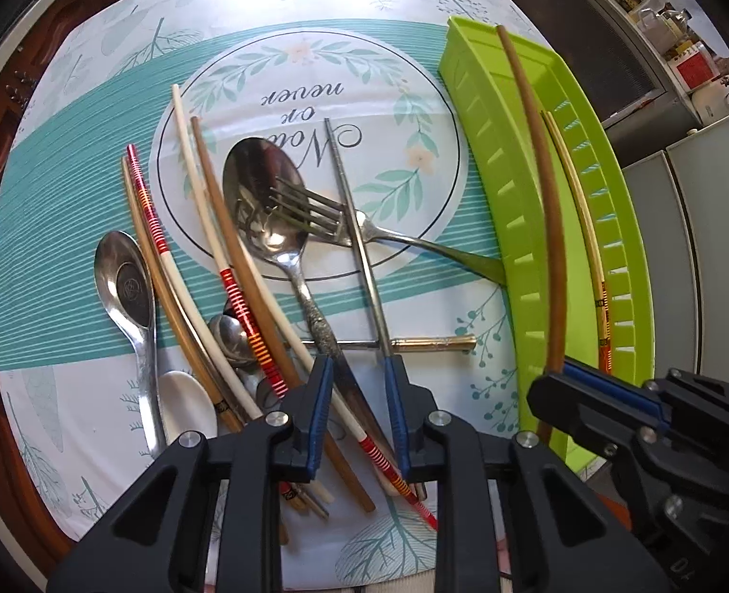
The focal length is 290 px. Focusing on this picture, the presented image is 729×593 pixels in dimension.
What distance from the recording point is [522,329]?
0.150m

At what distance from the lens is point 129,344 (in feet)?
0.407

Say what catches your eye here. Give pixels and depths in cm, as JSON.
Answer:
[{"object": "white ceramic spoon", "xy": [184, 403], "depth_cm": 12.6}, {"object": "metal chopstick", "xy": [363, 251], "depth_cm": 14.6}, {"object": "fork", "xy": [319, 209], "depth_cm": 13.8}, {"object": "gold-tipped metal handle", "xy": [434, 342], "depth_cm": 14.8}, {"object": "green tray", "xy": [490, 174], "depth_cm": 15.2}, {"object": "large spoon", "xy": [258, 195], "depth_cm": 12.2}]

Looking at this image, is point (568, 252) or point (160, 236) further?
point (568, 252)

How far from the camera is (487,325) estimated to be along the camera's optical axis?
159 millimetres

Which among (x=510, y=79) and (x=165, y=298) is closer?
(x=165, y=298)

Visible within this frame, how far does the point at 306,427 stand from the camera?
77 millimetres

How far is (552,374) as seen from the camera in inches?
3.29

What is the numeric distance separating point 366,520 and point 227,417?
10.3 centimetres

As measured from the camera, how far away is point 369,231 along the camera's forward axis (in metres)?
0.149

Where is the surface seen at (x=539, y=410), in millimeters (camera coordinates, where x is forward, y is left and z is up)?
(86, -63, -42)

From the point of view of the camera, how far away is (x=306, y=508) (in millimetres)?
134

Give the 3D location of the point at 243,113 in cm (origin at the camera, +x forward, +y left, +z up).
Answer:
(14.2, 7.4, 11.0)

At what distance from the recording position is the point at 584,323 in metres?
0.170

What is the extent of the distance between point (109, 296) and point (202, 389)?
3.00 inches

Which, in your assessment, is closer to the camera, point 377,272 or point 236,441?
point 236,441

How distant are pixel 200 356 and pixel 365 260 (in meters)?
0.097

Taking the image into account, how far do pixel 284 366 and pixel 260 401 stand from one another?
0.083 ft
